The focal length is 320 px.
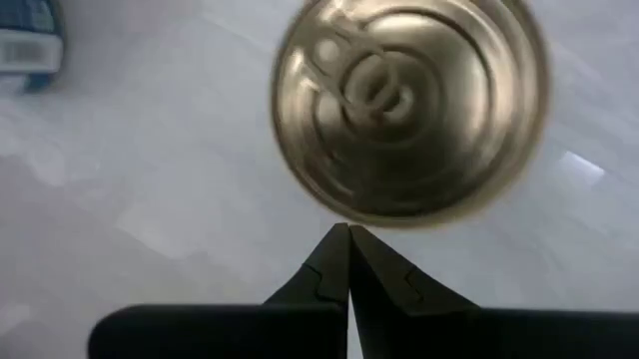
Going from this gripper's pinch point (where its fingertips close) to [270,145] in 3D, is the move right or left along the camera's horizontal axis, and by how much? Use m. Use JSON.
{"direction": "left", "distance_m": 0.036}

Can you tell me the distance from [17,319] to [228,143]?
25.0cm

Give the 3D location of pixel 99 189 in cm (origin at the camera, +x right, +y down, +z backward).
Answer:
(-13.8, 0.5, -19.9)

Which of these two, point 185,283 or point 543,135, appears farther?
point 185,283

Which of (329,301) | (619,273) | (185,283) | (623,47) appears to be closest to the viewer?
(329,301)

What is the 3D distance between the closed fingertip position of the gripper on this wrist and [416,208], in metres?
0.055

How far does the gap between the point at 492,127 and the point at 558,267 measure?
0.074m

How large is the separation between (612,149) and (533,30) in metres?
0.058

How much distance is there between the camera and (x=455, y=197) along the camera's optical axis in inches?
5.75

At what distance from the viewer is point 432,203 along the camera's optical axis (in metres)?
0.149

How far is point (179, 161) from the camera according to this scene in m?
0.179

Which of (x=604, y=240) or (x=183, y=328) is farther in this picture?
(x=604, y=240)

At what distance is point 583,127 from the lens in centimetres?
12.9

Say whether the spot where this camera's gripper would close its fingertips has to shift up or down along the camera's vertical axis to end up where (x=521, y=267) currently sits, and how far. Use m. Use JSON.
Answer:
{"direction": "down", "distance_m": 0.022}

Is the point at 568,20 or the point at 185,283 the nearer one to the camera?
the point at 568,20

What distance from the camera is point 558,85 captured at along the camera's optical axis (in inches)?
5.02

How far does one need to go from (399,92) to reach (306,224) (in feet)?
0.265

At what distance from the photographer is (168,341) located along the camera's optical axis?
3.5cm

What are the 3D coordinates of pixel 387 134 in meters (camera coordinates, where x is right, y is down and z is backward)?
(0.030, -0.021, -0.144)

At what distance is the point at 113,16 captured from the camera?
165mm

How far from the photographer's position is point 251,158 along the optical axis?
0.168 meters

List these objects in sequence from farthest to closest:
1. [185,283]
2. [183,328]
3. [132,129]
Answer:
[185,283] > [132,129] > [183,328]

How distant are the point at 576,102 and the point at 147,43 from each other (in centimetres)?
19.8

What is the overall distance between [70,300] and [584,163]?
32.5 centimetres

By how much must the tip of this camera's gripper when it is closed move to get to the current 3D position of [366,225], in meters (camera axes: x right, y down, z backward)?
(0.013, 0.004, -0.054)

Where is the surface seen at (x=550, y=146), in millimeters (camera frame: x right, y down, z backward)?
(96, -15, -134)

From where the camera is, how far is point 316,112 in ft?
0.492
